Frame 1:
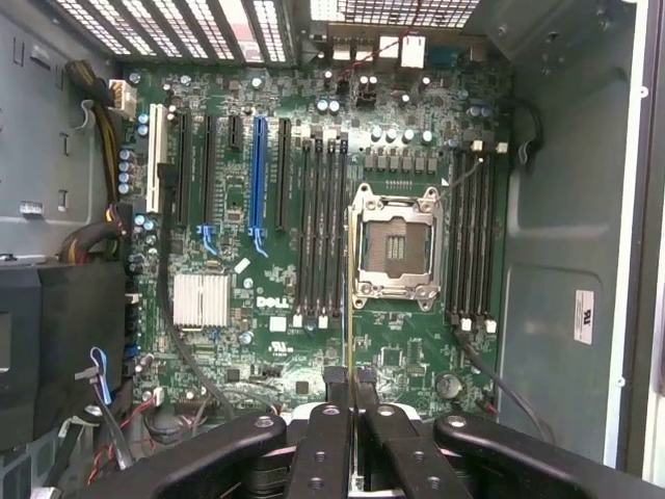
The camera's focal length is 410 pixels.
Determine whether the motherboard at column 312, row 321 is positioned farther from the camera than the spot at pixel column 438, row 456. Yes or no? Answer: yes
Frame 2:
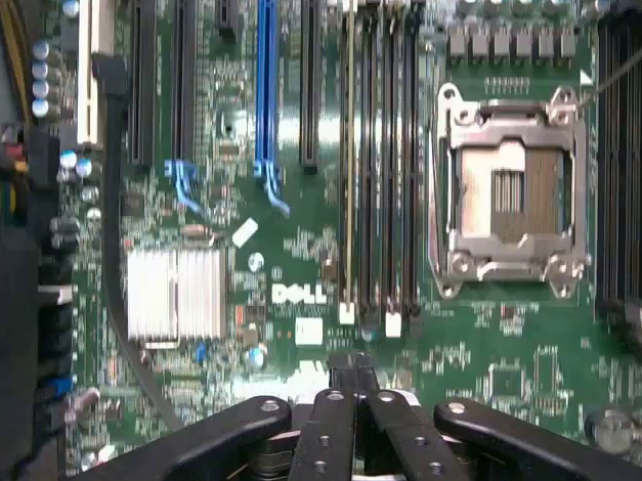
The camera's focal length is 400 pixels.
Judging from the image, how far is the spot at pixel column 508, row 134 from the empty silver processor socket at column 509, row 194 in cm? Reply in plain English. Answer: Taking depth into account, the spot at pixel column 508, row 134 and the empty silver processor socket at column 509, row 194 are 2.8 centimeters apart.
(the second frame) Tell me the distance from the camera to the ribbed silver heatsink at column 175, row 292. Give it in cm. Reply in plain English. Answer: The distance from the camera to the ribbed silver heatsink at column 175, row 292 is 19.0 centimeters.
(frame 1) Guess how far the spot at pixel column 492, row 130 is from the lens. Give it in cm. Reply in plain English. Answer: The depth at the spot at pixel column 492, row 130 is 33.8 centimeters.
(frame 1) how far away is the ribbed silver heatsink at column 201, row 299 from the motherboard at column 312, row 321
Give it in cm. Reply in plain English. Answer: Between the motherboard at column 312, row 321 and the ribbed silver heatsink at column 201, row 299, the distance is 9.3 centimeters.
